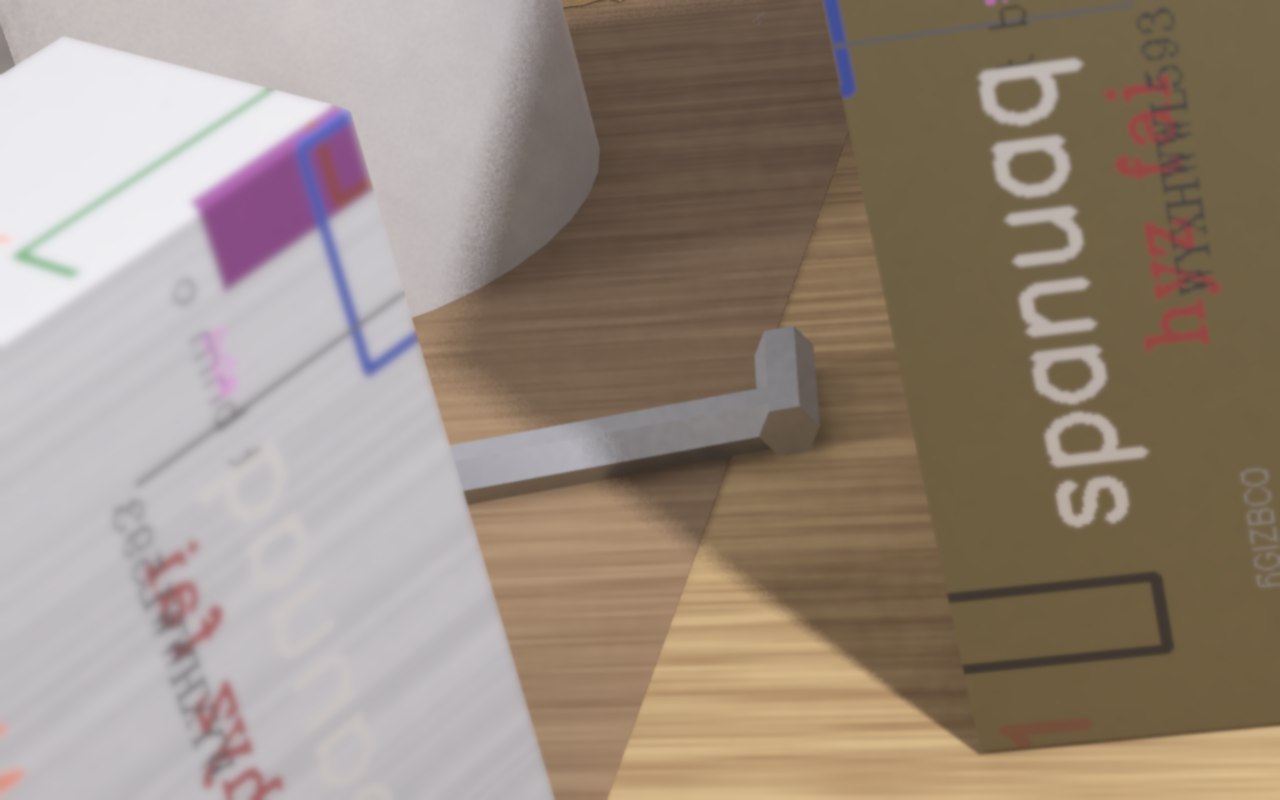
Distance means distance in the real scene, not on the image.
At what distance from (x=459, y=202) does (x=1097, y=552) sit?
6.67 inches

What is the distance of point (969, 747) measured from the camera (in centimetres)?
43.7

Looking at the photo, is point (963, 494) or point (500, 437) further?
point (500, 437)

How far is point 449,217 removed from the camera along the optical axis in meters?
0.555

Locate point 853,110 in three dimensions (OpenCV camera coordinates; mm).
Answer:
(24, -32, 387)

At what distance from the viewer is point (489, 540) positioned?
0.500 metres

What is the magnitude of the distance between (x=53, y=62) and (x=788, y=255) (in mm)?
278

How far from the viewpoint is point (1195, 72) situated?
37.9 cm

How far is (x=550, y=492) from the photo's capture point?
50.7 cm

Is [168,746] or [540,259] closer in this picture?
[168,746]

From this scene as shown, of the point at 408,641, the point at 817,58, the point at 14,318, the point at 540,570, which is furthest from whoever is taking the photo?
the point at 817,58

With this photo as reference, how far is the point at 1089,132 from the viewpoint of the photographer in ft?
1.262

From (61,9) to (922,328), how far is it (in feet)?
0.621

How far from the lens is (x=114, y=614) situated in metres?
0.258

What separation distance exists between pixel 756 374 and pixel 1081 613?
0.341ft

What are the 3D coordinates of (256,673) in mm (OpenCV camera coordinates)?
(-30, 21, 270)

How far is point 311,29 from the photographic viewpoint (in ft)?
1.743
